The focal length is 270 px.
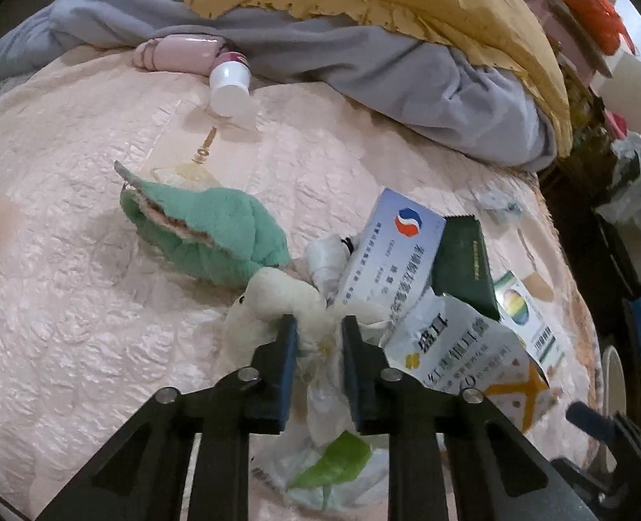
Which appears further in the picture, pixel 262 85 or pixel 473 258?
pixel 262 85

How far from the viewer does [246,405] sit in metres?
0.07

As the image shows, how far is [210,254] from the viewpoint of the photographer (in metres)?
0.14

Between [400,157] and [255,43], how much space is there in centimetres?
24.5

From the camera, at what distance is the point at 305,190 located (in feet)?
0.76

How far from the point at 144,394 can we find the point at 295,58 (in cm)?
37.6

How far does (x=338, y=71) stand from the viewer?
10.93 inches

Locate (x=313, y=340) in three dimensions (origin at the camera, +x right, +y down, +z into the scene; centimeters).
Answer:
(-0.3, 3.7, 12.0)

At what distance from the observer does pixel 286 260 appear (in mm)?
168

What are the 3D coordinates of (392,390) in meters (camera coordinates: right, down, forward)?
(0.022, 0.039, 0.074)

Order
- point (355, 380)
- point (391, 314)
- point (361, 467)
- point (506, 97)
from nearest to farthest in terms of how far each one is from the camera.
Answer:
1. point (355, 380)
2. point (361, 467)
3. point (391, 314)
4. point (506, 97)

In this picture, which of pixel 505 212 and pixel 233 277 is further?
pixel 505 212

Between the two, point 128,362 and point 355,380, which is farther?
point 128,362

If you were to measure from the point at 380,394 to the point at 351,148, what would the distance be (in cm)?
26.3

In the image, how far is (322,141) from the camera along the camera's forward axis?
273mm

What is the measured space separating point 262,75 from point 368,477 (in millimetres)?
435

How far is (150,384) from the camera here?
0.12m

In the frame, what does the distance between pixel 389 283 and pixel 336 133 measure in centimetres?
20.5

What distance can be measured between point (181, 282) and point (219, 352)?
0.172 feet

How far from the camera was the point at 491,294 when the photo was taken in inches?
5.78

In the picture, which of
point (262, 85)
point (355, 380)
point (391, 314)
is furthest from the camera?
point (262, 85)

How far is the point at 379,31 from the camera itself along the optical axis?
228mm

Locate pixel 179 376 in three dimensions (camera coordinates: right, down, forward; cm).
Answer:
(-7.9, 6.5, 12.6)
